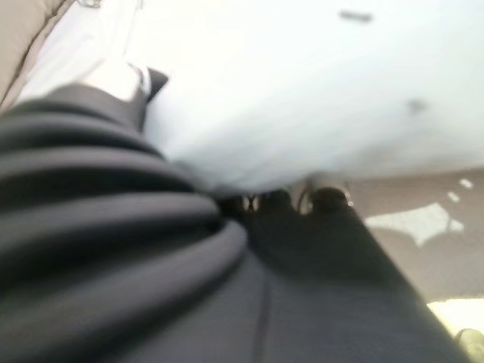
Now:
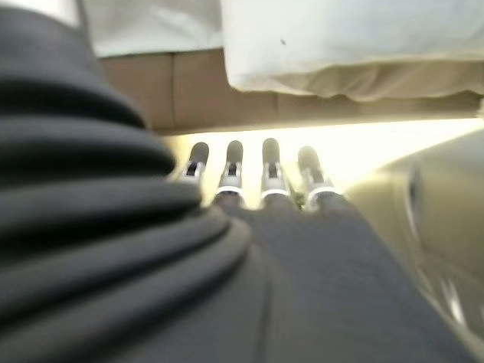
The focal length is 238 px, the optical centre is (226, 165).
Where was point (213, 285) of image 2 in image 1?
moved
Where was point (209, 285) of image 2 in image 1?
moved
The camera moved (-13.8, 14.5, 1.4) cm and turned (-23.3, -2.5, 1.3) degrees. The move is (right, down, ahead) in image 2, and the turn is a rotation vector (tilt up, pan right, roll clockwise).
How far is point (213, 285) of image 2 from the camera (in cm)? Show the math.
In image 1: it moved, so can't triangulate
Depth by eye ≈ 5.5 cm
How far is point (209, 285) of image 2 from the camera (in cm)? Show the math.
In image 1: it moved, so can't triangulate
Depth by eye ≈ 5.4 cm
